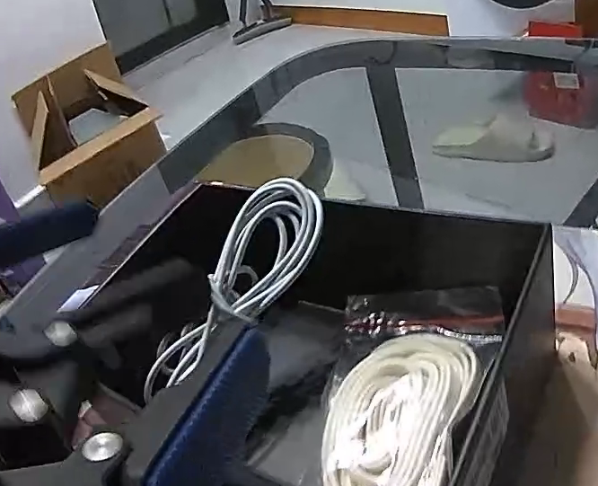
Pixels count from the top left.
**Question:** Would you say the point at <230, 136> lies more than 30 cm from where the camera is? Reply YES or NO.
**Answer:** YES

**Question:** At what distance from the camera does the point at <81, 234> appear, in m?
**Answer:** 0.239 m

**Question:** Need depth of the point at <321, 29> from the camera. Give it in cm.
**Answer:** 216.8 cm

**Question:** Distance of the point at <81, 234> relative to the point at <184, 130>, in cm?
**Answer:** 156.6 cm

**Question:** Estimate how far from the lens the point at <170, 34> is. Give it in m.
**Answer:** 2.306 m

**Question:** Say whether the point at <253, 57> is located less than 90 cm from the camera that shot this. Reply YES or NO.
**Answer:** NO

